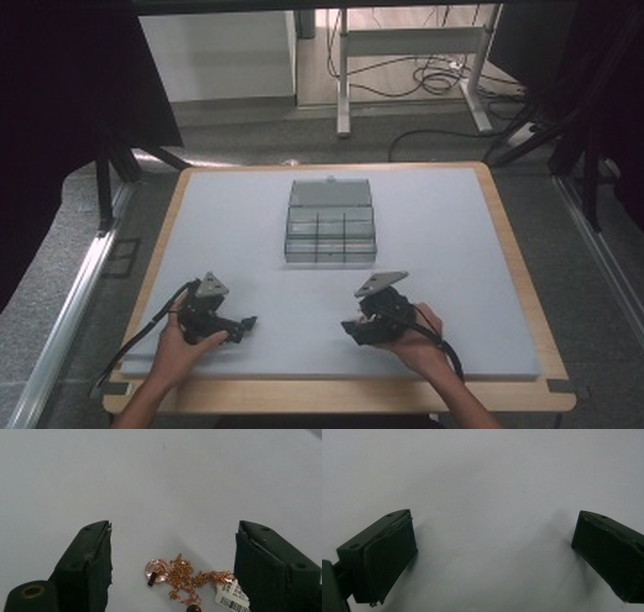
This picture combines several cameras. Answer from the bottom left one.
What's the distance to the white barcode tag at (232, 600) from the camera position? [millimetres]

From the lens, the white barcode tag at (232, 600) is about 132 mm away.

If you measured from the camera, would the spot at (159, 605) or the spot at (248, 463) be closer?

In the depth comparison of the spot at (159, 605) and the spot at (248, 463), the closer one is the spot at (159, 605).

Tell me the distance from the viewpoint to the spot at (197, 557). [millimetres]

The depth of the spot at (197, 557) is 141 mm.

